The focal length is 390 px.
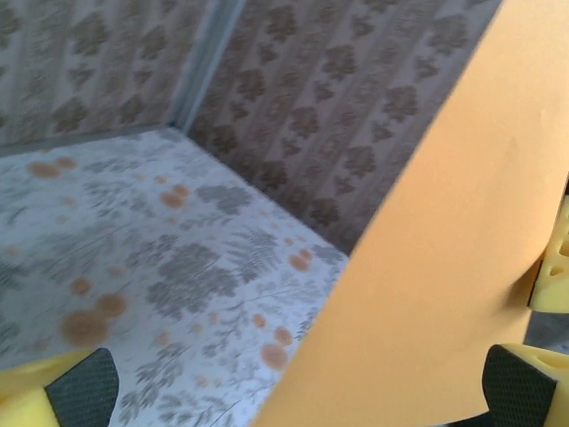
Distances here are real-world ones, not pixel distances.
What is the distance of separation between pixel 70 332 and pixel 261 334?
222 millimetres

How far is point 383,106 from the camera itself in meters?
0.736

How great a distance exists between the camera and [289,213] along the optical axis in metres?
0.802

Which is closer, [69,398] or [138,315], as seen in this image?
[69,398]

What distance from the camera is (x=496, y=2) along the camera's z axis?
0.618 metres

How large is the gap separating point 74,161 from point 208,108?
0.365 meters

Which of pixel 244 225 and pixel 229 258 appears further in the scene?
pixel 244 225

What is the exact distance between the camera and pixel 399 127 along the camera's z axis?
0.736 metres

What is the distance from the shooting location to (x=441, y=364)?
0.517 feet

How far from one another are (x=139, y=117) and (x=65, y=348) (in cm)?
54.6

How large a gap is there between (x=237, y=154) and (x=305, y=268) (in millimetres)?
345

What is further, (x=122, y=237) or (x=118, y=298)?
(x=122, y=237)

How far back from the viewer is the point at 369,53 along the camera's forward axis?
718mm

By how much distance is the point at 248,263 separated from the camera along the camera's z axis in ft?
1.985

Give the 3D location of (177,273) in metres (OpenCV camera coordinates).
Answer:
(-0.142, 0.080, 0.511)

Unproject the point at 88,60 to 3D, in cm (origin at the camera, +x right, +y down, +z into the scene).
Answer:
(-30.1, -23.4, 59.8)

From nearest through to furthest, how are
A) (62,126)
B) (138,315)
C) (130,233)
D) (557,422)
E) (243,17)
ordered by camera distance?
1. (557,422)
2. (138,315)
3. (130,233)
4. (62,126)
5. (243,17)

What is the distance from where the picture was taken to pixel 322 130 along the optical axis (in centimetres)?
79.6

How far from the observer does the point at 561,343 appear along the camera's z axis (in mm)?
443

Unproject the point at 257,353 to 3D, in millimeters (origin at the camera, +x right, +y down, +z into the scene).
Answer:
(-33, 172, 470)

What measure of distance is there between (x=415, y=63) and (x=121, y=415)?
68.8cm

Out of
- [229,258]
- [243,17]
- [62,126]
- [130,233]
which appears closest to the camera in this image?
[130,233]

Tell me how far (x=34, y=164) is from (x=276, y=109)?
0.460 meters
